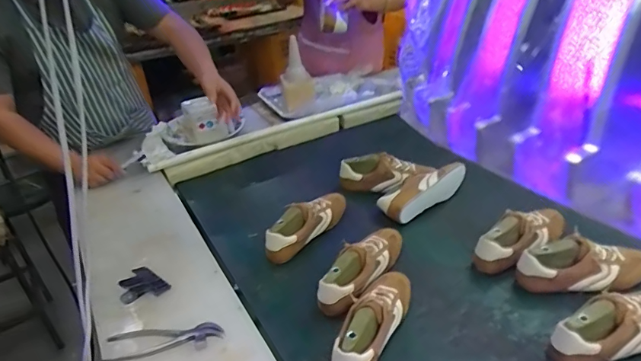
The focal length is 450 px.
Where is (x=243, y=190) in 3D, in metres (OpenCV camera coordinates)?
(-0.216, 0.029, 1.271)

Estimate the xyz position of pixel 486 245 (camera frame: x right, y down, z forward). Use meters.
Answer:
(0.332, 0.130, 0.898)

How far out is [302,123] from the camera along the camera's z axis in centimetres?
143.9

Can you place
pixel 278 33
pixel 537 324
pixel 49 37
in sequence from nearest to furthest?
1. pixel 537 324
2. pixel 49 37
3. pixel 278 33

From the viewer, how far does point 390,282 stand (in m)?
0.868

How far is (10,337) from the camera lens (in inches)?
70.18

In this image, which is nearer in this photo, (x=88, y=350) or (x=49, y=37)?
(x=88, y=350)

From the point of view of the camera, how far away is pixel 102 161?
4.359 ft

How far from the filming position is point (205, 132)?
4.443ft

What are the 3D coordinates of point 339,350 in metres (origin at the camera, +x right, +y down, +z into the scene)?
(0.030, 0.264, 0.700)

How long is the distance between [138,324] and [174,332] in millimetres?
73

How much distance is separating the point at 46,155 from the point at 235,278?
79.6 centimetres

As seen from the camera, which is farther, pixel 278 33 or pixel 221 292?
pixel 278 33

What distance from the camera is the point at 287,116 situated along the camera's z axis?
1.503 meters

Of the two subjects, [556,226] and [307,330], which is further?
[556,226]

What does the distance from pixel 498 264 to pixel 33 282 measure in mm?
1959

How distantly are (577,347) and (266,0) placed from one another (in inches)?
96.38

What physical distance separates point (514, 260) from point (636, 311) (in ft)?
0.717

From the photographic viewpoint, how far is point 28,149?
4.394 feet

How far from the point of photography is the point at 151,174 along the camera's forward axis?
4.299 ft

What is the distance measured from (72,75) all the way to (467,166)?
1.298 metres

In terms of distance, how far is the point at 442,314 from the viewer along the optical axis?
2.752ft

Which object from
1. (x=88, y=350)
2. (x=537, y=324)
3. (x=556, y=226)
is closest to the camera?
(x=88, y=350)
